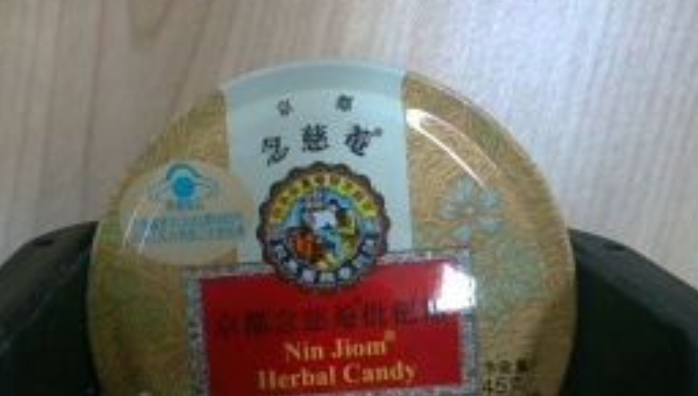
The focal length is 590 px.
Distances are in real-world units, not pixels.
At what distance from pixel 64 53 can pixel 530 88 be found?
8.3 centimetres

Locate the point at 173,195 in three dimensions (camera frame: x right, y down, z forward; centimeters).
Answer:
(-2.4, 0.0, 7.8)

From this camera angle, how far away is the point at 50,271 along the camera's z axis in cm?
7.4

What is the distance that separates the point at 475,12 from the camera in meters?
0.109

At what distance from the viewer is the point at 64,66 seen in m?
0.103

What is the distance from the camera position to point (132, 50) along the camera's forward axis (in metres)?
0.104

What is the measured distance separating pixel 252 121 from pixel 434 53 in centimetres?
4.3

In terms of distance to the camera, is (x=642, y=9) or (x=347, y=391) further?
(x=642, y=9)

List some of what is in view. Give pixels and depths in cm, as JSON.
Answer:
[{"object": "candy tin", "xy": [331, 307], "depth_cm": 8.0}]

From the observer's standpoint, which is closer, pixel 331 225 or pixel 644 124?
pixel 331 225

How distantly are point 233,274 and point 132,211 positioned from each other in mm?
16

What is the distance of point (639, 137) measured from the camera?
112 mm

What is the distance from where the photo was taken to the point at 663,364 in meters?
0.073

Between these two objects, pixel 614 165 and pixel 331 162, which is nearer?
pixel 331 162

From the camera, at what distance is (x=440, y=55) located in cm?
10.9

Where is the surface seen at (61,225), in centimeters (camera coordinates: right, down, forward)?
(-5.3, 0.5, 10.3)

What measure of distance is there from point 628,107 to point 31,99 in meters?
0.106

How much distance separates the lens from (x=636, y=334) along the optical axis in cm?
7.7
